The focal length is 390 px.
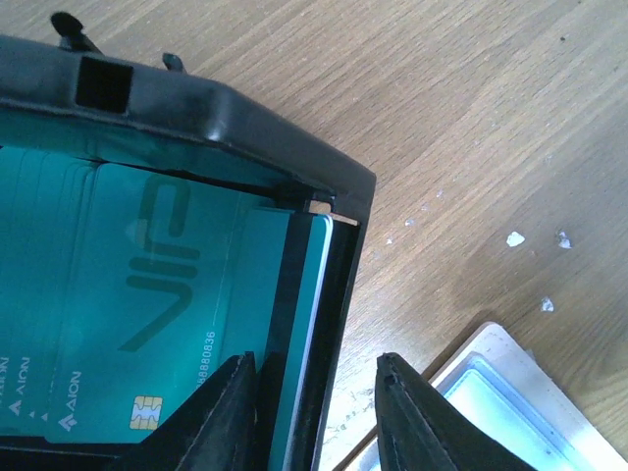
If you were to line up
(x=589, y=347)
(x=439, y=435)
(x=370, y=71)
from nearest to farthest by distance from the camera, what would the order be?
(x=439, y=435)
(x=370, y=71)
(x=589, y=347)

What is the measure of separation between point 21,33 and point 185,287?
0.316 feet

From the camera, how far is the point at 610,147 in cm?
15.4

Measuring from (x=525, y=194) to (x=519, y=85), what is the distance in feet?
0.137

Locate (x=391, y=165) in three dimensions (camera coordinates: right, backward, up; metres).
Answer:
(0.029, -0.141, 0.027)

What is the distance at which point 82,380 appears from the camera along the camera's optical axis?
117 mm

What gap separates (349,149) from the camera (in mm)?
139

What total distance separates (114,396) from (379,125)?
0.416 feet

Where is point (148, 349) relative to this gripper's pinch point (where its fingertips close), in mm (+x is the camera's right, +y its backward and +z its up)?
(-52, -24, 0)

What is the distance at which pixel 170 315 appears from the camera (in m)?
0.118

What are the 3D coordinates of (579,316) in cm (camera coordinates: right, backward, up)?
(11.0, -15.8, -3.2)

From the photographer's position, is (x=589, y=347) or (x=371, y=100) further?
(x=589, y=347)

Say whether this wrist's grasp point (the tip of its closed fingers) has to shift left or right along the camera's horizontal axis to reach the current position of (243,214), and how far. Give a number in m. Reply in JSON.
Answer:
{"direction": "left", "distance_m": 0.021}

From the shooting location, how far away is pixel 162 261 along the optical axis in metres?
0.116

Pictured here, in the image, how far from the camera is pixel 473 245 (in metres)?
0.148

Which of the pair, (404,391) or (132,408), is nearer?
(404,391)

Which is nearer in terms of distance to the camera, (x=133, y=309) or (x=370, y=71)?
(x=133, y=309)

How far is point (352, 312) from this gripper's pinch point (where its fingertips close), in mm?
51

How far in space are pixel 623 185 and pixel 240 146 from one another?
171mm

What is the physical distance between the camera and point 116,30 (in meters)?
0.125

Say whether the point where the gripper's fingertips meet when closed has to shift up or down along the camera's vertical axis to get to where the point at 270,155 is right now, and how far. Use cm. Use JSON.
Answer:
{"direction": "up", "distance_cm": 4.7}

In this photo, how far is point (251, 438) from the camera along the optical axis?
94 millimetres

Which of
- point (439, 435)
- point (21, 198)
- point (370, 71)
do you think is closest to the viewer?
point (439, 435)

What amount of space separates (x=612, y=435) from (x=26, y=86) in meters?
0.228

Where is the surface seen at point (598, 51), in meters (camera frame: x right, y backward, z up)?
(0.112, -0.150, 0.074)

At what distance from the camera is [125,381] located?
0.391 feet

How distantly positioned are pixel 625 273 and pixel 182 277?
6.92 inches
